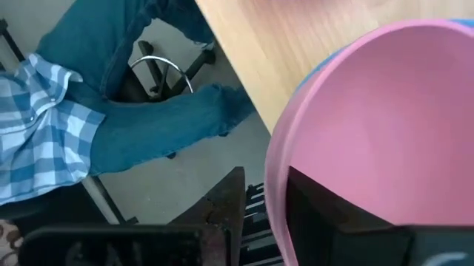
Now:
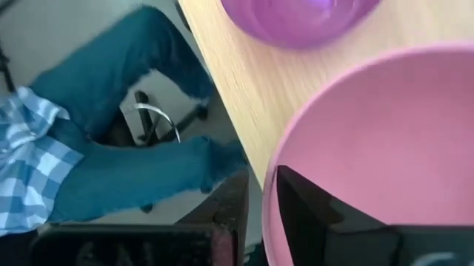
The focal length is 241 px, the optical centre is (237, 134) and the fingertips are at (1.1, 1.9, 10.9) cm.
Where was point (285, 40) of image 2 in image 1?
out of view
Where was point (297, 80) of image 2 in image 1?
[300, 32]
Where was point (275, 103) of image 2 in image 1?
[280, 57]
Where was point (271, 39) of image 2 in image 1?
out of view
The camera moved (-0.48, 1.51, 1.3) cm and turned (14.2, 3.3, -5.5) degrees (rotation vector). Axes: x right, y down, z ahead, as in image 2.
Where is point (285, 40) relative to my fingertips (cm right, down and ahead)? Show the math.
Match in image 1: out of view, so can't triangulate
Estimated depth ≈ 18.2 cm
Right of the camera = (x − centre x) × depth / focal length = (285 − 237) × 18.2 / 241 = 3.6 cm
Down from the camera = (y − centre y) × depth / focal length = (40 − 134) × 18.2 / 241 = -7.1 cm
Offset = (right, down, depth) − fingertips = (3.6, -7.1, 18.2) − (1.1, 1.9, 10.9) = (2.5, -9.0, 7.3) cm
Would closing now pinch that exact spot? no
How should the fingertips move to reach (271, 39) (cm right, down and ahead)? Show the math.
Match in image 1: out of view, so can't triangulate
Estimated depth ≈ 18.2 cm
Right of the camera = (x − centre x) × depth / focal length = (271 − 237) × 18.2 / 241 = 2.6 cm
Down from the camera = (y − centre y) × depth / focal length = (39 − 134) × 18.2 / 241 = -7.2 cm
Offset = (right, down, depth) − fingertips = (2.6, -7.2, 18.2) − (1.1, 1.9, 10.9) = (1.5, -9.1, 7.3) cm
Would closing now pinch that exact spot? no
